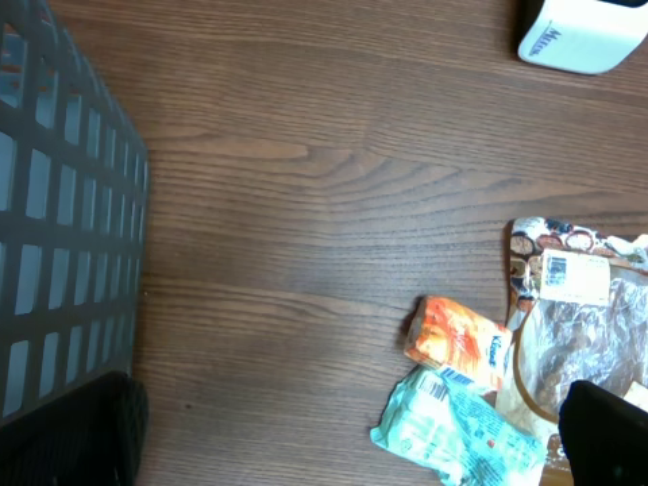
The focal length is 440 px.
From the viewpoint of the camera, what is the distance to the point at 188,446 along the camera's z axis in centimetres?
34.9

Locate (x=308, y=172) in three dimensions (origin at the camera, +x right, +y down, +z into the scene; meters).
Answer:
(-0.012, -0.059, 0.367)

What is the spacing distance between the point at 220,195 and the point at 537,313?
0.899 feet

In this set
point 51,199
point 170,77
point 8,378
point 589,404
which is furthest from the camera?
point 170,77

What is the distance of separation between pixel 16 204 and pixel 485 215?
0.322 meters

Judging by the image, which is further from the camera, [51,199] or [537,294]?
[537,294]

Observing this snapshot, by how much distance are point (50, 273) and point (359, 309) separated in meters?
0.224

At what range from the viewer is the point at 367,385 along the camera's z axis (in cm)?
35.6

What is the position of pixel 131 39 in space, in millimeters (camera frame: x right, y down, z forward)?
(-159, -169, 372)

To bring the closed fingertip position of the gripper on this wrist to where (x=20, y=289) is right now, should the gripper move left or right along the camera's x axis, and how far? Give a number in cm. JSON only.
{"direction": "left", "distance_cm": 12.2}

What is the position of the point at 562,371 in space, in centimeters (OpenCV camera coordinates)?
(18.6, 10.1, 33.0)

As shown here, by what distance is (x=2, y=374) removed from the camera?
0.545 feet

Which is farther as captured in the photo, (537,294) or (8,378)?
(537,294)

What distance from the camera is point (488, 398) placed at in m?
0.357

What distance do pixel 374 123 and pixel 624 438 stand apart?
330 mm

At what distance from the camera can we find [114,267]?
0.284 meters

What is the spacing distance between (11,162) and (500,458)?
339mm

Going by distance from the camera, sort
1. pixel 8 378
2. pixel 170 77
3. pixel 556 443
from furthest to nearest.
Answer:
pixel 170 77, pixel 556 443, pixel 8 378

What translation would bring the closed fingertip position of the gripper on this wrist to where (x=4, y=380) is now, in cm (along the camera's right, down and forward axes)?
(-12.3, 1.7, 7.4)

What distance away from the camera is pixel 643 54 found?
38.4 cm

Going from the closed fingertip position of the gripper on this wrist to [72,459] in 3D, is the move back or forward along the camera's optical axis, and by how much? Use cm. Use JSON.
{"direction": "back", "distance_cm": 1.7}

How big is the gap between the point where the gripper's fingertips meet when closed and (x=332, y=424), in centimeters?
28.1

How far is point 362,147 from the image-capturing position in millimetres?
370

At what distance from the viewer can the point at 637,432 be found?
6.9 cm

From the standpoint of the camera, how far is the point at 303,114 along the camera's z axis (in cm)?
37.1

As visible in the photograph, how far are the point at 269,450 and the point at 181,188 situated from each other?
0.222m

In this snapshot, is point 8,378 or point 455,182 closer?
point 8,378
